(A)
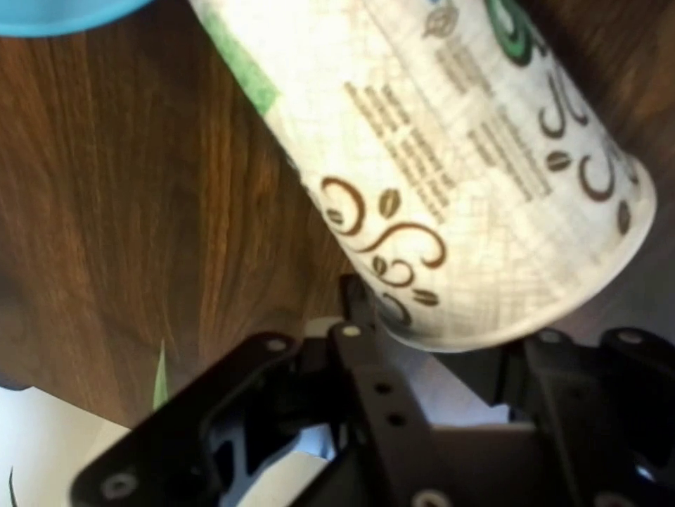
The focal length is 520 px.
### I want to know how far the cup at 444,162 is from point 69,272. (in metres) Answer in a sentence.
The direct distance between the cup at 444,162 and point 69,272 works out to 0.285 metres.

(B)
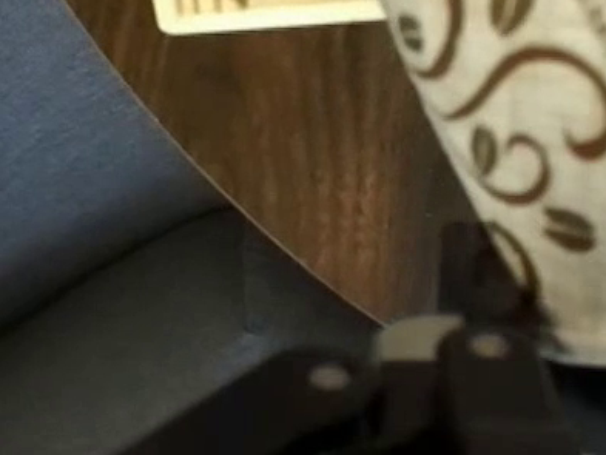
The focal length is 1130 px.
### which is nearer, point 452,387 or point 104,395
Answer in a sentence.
Between point 452,387 and point 104,395, the one closer to the camera is point 452,387.

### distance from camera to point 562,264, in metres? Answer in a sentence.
Measured from the camera, point 562,264 is 0.135 metres away.

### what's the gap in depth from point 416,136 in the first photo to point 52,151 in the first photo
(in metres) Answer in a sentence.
Along the optical axis, point 52,151 in the first photo is offset behind point 416,136 in the first photo by 0.127 metres.

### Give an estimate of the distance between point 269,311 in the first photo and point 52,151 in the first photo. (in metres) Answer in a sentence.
The Euclidean distance from point 269,311 in the first photo to point 52,151 in the first photo measures 0.146 metres.

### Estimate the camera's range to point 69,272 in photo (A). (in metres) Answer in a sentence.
Measured from the camera, point 69,272 in photo (A) is 0.322 metres away.

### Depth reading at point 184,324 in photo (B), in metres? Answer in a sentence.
The estimated depth of point 184,324 in photo (B) from the camera is 1.123 metres.

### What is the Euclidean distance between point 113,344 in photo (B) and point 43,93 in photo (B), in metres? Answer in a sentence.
Between point 113,344 in photo (B) and point 43,93 in photo (B), the distance is 0.275 metres.

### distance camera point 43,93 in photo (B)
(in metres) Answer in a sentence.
Relative to the camera, point 43,93 in photo (B) sits at a depth of 1.064 metres.

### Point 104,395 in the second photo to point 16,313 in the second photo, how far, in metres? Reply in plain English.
Straight-line distance, point 104,395 in the second photo to point 16,313 in the second photo: 0.173 metres.

